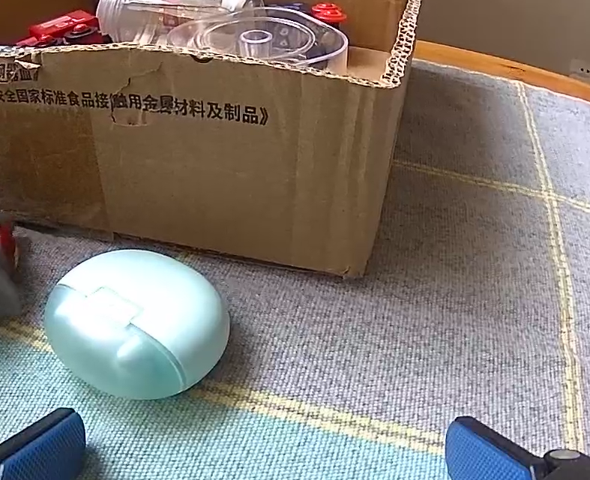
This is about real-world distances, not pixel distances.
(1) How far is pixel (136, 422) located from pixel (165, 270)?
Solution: 48 millimetres
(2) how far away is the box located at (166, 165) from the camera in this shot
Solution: 185 millimetres
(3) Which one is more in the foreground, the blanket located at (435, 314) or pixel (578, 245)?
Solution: the blanket located at (435, 314)
